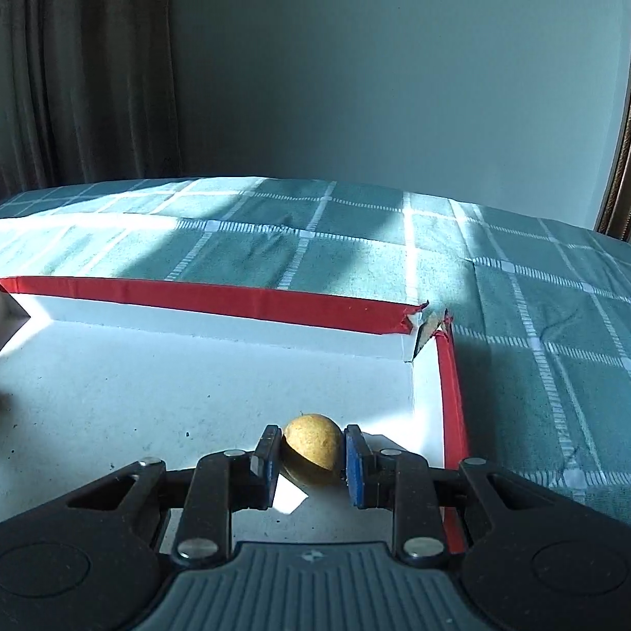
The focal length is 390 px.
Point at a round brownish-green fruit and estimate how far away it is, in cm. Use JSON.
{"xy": [311, 454], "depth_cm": 12.6}
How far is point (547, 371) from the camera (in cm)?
21.4
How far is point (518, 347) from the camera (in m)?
0.231
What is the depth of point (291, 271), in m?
0.290
